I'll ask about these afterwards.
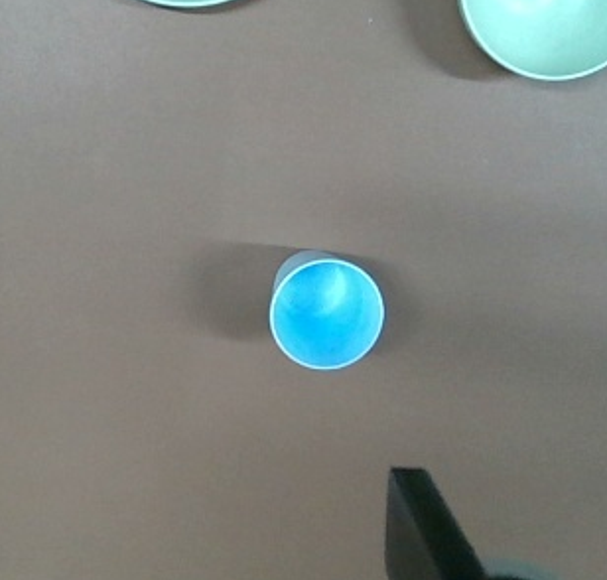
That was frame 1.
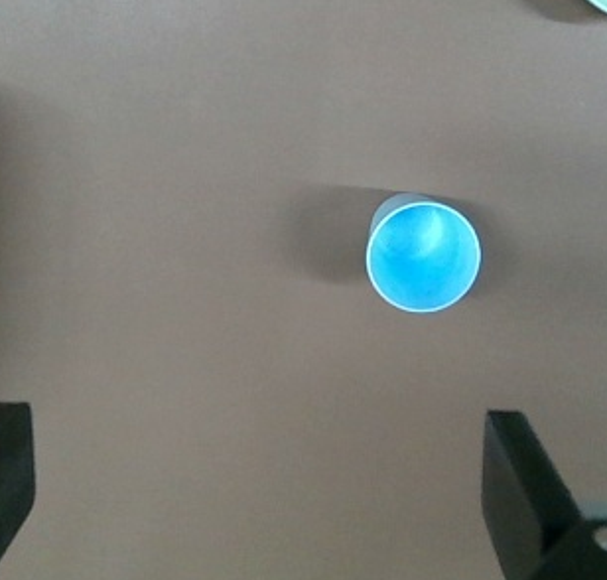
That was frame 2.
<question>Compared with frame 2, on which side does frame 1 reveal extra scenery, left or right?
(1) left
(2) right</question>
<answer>2</answer>
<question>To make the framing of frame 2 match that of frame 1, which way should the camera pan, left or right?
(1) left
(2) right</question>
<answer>2</answer>
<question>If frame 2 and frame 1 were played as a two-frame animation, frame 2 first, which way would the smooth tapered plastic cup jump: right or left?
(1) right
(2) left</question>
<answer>2</answer>
